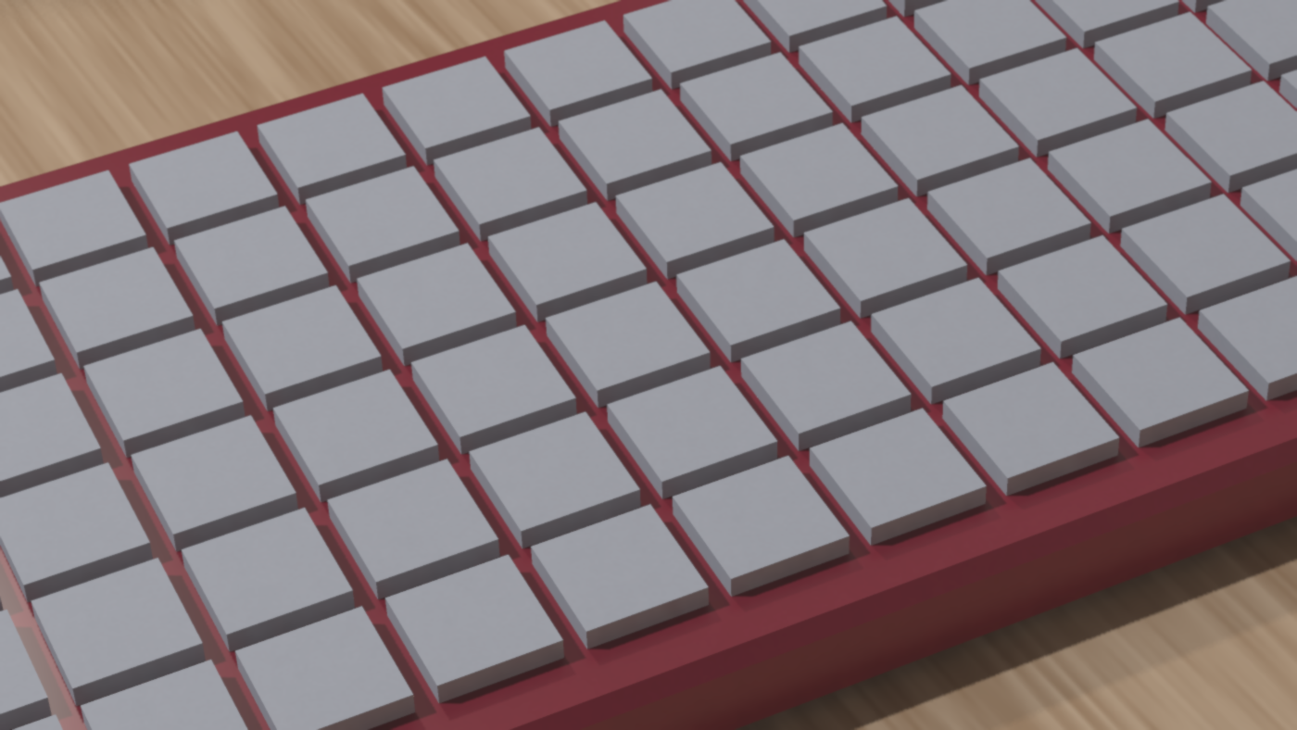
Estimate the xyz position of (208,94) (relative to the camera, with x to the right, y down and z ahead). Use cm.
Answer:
(-6.7, -4.1, 49.4)

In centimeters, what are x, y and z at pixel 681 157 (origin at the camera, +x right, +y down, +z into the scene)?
(0.5, -2.9, 45.1)

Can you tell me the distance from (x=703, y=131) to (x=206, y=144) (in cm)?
7.0

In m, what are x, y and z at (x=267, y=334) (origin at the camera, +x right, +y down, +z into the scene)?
(-0.050, -0.004, 0.426)

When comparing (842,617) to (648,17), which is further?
(648,17)

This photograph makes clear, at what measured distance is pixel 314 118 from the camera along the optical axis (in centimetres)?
46.1

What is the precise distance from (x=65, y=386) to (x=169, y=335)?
0.056 feet

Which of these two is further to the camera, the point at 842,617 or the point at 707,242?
the point at 707,242

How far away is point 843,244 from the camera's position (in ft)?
1.431

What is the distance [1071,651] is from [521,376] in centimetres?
7.8

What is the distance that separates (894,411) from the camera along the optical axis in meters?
0.414

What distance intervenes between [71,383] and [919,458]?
11.1cm

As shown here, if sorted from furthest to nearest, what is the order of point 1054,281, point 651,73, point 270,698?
point 651,73 > point 1054,281 > point 270,698

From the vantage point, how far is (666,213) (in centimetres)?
44.2

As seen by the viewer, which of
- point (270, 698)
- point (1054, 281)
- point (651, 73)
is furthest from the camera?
point (651, 73)

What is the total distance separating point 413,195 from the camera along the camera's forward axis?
44.7cm

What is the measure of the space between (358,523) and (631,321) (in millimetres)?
49

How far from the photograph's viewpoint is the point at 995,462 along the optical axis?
1.323ft

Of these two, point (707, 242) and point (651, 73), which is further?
point (651, 73)

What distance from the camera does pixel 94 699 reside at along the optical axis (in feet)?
1.254

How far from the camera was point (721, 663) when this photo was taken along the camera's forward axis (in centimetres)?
38.5

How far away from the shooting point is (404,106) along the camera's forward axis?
46.2 cm

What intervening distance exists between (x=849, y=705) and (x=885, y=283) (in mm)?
62
